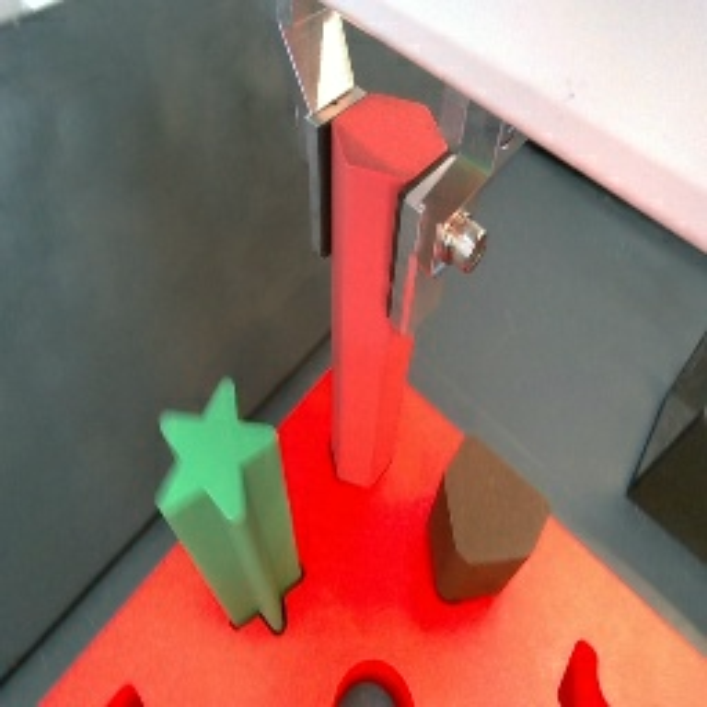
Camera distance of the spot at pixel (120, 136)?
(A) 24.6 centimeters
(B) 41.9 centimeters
(A) 24.6 centimeters
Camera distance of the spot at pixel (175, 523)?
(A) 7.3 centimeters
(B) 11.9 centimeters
(B) 11.9 centimeters
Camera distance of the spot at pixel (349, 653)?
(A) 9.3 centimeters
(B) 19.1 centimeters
(B) 19.1 centimeters
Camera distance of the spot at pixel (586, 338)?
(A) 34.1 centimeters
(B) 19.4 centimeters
(A) 34.1 centimeters
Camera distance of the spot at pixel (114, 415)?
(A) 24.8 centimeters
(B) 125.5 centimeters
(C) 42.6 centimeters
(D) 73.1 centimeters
(A) 24.8 centimeters
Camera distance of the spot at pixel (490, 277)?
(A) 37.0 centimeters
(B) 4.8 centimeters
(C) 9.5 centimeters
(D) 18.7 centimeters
(A) 37.0 centimeters
